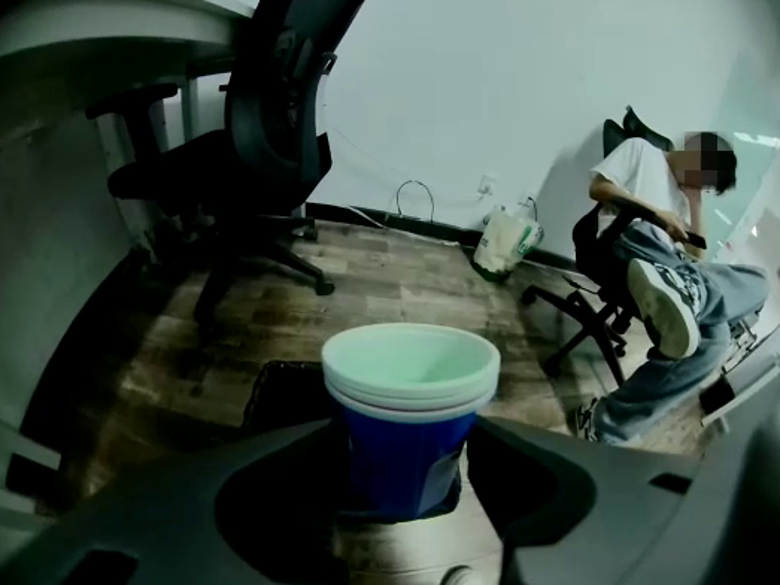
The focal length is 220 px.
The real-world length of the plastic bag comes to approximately 34 cm.
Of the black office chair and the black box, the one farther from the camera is the black office chair.
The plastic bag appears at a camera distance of 94 cm.
